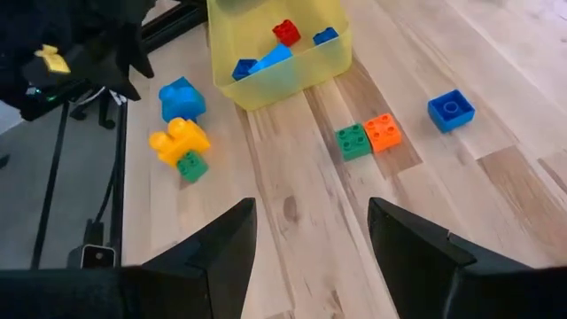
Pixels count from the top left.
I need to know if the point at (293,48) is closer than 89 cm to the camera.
yep
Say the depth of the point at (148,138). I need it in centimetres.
48.0 cm
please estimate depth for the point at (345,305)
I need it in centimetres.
27.4 cm
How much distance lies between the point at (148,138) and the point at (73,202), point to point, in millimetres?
1778 mm
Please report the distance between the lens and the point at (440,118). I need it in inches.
11.7 in
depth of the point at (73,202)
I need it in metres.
1.810 m
